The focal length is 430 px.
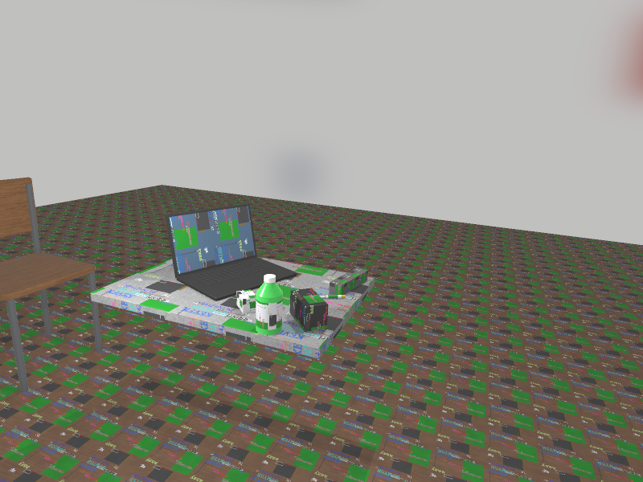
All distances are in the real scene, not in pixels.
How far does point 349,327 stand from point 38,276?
1.626 metres

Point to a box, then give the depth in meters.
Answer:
(247, 301), 1.195 meters

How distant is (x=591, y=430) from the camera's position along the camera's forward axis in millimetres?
1809

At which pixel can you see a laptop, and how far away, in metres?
(219, 251), 1.523 metres

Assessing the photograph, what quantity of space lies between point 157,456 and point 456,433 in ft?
3.819

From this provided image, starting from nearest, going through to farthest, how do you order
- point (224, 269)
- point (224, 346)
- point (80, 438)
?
point (224, 269) → point (80, 438) → point (224, 346)

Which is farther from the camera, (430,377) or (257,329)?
(430,377)

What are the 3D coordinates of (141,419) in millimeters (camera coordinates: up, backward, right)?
(-722, -1737, -729)

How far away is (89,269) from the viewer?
2062 mm

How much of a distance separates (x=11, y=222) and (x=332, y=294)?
1715mm

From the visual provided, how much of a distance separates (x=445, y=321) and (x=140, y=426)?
184.4cm

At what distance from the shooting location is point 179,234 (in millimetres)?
1414

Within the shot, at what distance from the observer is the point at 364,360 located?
7.385 feet

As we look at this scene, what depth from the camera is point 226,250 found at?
154.5 cm

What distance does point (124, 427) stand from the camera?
1.689 m

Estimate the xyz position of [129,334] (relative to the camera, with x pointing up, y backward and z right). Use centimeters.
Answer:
(-51.9, -238.3, -106.2)

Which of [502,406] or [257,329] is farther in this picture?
[502,406]

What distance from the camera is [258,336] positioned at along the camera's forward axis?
1.099m

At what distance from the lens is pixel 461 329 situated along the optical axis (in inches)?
104.05

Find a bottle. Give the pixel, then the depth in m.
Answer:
[268, 307], 1.070 m
